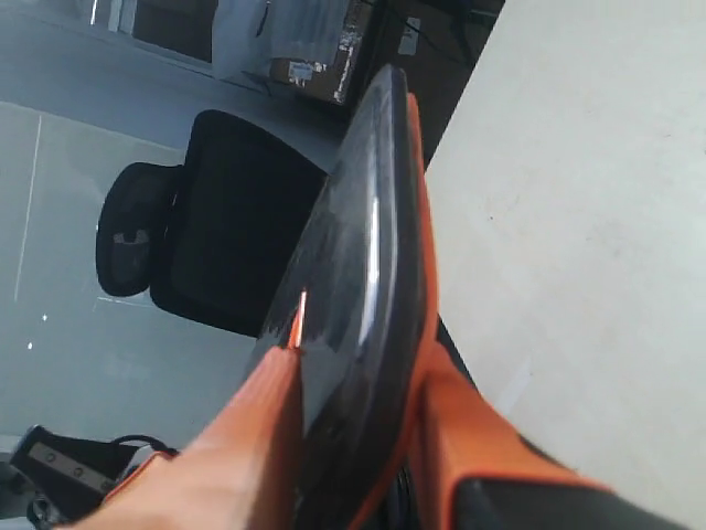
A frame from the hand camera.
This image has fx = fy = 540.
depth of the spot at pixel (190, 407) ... 148.0 centimetres
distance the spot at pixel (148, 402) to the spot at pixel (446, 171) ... 111.1 centimetres
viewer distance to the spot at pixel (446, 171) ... 74.3 centimetres
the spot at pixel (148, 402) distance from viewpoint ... 145.8 centimetres
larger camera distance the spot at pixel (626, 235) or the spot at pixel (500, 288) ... the spot at pixel (500, 288)
